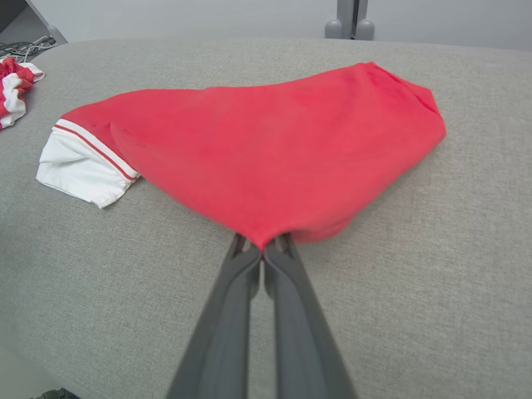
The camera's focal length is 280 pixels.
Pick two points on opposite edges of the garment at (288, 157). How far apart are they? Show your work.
True size ≈ 42.2 cm
Endpoints: (52, 187), (440, 139)
Apparent size = √((440 - 52)² + (187 - 139)²) = 391 px
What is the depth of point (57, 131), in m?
0.324
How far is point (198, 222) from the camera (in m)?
0.268
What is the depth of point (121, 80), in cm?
41.9
